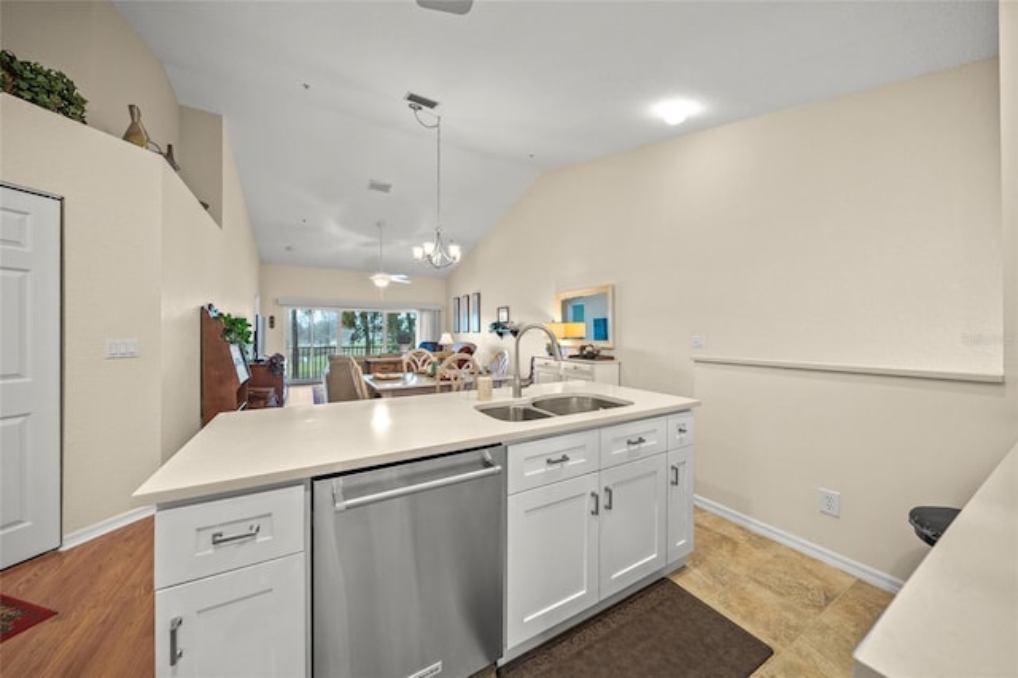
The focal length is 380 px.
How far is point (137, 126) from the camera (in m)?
2.559
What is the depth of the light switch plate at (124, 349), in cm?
232.2
